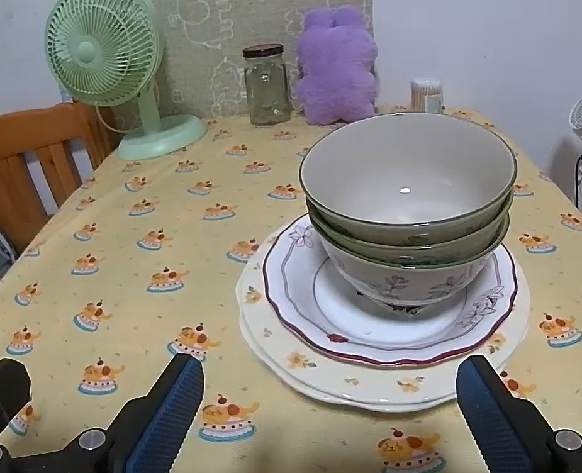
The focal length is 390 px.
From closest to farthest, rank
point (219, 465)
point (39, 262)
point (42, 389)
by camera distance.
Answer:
1. point (219, 465)
2. point (42, 389)
3. point (39, 262)

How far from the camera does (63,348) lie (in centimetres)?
29.2

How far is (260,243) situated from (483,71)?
1.987ft

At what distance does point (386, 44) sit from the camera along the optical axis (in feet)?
2.162

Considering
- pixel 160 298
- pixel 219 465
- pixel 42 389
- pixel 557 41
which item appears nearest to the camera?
pixel 219 465

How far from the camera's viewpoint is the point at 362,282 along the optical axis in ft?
0.700

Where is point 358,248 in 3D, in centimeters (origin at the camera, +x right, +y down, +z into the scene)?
(3.4, 0.6, 19.1)

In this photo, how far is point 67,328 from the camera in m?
0.312

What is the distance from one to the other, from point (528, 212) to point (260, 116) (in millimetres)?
471

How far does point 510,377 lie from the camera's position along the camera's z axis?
0.730 ft

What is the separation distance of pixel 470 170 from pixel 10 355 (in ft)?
1.373

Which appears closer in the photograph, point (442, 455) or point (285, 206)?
point (442, 455)

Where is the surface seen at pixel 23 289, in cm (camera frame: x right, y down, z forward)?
(-31.0, 5.5, 36.6)

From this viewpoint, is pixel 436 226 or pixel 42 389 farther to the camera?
pixel 42 389

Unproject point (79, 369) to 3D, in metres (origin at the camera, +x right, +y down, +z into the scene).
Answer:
(-0.177, 0.106, 0.273)

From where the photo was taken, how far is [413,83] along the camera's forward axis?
2.058ft

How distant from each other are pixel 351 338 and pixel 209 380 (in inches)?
4.18

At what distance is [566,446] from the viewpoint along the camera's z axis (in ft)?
0.194

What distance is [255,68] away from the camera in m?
0.618

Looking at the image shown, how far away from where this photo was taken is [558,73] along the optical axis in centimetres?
63.3

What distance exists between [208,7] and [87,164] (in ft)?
1.496

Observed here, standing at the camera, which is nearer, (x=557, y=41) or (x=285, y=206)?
(x=285, y=206)

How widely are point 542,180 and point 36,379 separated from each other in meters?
0.617
